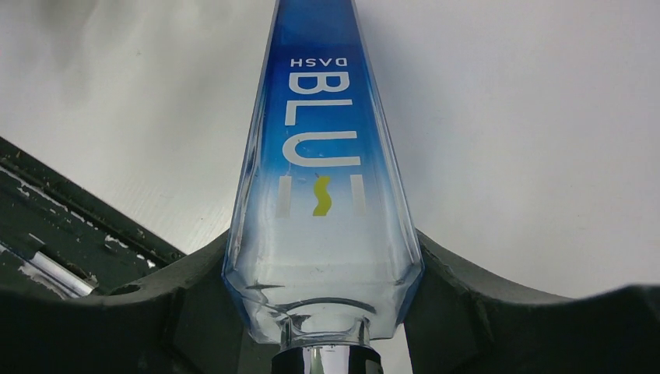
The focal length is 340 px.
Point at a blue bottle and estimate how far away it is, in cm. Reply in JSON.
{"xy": [324, 266], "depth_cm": 9.8}
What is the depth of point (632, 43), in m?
0.296
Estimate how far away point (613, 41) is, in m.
0.298
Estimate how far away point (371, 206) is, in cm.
11.2
